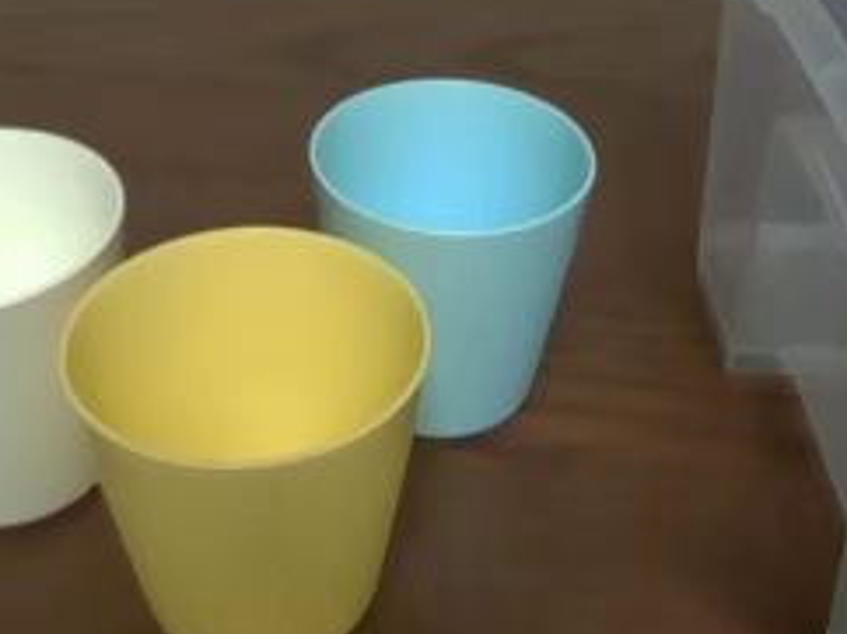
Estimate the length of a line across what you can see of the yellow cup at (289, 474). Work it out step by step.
Actual span ≈ 10.0 cm
Edge pixels: (205, 237), (346, 633)
Apparent span = √((346 - 205)² + (633 - 237)²) = 420 px
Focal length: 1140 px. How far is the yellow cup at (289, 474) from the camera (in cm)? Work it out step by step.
Depth = focal length × actual span / apparent span = 1140 × 10.0 / 420 = 27.1 cm
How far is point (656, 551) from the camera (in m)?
0.304
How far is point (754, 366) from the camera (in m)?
0.363
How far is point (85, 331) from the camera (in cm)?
24.2
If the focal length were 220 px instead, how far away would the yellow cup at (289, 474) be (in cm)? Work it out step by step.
Depth = focal length × actual span / apparent span = 220 × 10.0 / 420 = 5.2 cm
